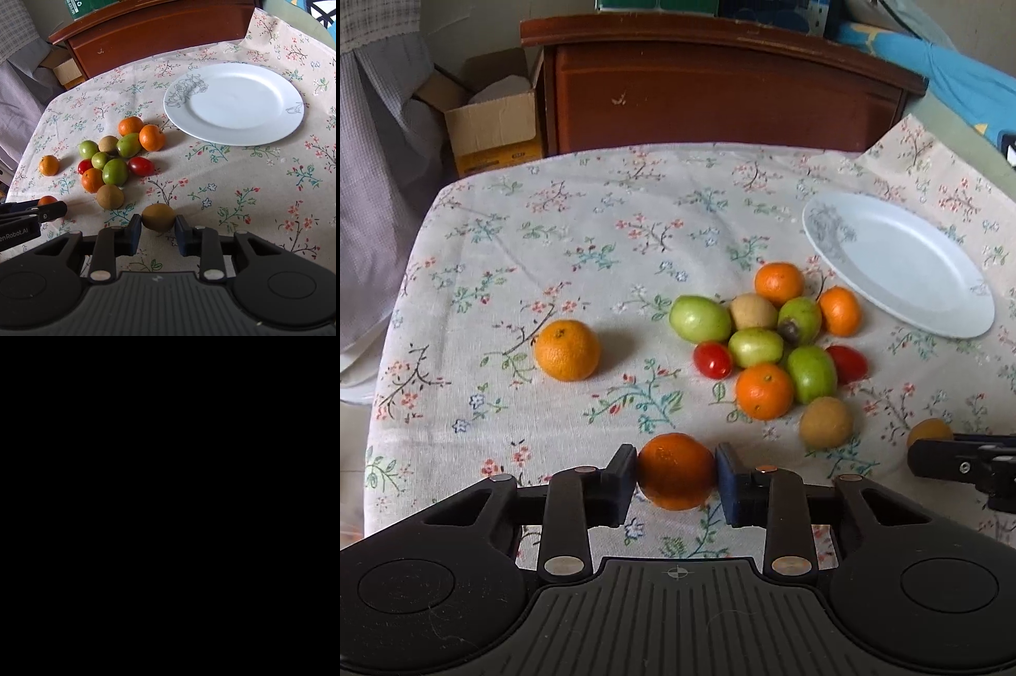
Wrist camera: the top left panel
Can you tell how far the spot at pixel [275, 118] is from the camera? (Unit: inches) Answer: That's 8.4 in.
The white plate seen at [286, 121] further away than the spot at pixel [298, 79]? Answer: no
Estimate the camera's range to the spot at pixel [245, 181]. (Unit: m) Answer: About 0.183 m from the camera.
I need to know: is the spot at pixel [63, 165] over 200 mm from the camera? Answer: yes
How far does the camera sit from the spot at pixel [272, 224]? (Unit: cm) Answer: 15.0 cm or so.
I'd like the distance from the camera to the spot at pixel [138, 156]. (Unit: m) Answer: Close to 0.239 m.
